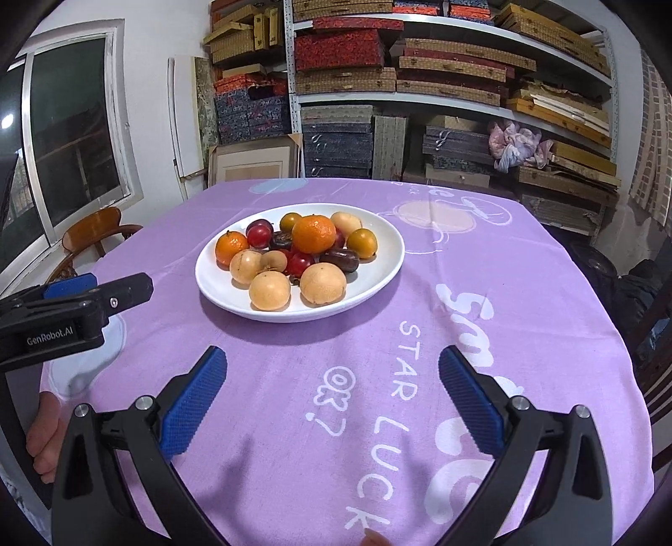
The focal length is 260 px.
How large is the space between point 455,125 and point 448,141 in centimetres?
10.9

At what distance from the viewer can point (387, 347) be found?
0.225 m

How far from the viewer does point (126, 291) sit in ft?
0.372

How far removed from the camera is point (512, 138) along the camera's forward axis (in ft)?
2.903

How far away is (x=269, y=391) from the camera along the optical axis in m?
0.192

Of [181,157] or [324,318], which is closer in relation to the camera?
[324,318]

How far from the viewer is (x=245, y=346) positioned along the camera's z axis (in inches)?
9.08

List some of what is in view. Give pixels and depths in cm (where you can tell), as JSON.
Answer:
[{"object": "white oval plate", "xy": [378, 277]}, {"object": "table", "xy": [504, 336], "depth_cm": 21.9}]

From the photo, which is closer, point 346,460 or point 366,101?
point 346,460

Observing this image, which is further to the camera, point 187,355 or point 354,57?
point 354,57

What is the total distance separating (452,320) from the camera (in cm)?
23.9

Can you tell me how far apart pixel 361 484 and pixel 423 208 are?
0.487 metres

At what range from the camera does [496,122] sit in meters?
0.958

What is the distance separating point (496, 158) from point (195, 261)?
1311 mm

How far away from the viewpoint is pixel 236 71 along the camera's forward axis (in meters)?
1.214

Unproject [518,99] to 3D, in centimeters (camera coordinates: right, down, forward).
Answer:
(88.3, -83.8, 75.5)

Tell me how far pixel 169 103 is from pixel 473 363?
1769 mm

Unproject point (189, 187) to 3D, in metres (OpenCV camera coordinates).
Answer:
(-0.922, -0.575, 1.419)
